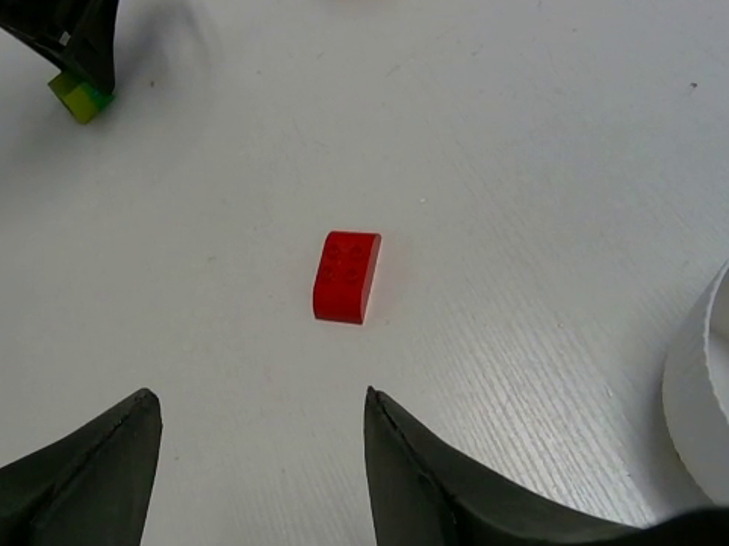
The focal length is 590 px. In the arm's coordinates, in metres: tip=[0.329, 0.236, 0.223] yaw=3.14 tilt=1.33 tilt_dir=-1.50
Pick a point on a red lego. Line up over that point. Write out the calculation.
Red lego: at (344, 277)
Going straight down, the gripper lands at: (378, 518)
Gap right in the image ≈ -0.009 m
Gap up in the image ≈ 0.143 m
Image right, in the arm's axes = (cos(yaw), sin(yaw)) = (cos(3.14), sin(3.14)) = (-1.000, 0.002)
Image up, in the arm's axes = (-sin(yaw), cos(yaw)) = (-0.002, -1.000)
Move = gap right · image right + gap up · image up = -0.009 · (-1.000, 0.002) + 0.143 · (-0.002, -1.000) = (0.009, -0.143) m
Target = tip + move = (0.329, 0.236) + (0.009, -0.143) = (0.338, 0.093) m
Distance to move = √(0.009² + (-0.143)²) = 0.143 m
Lined up to begin with (within 0.02 m)? 0.143 ≥ 0.02, so no
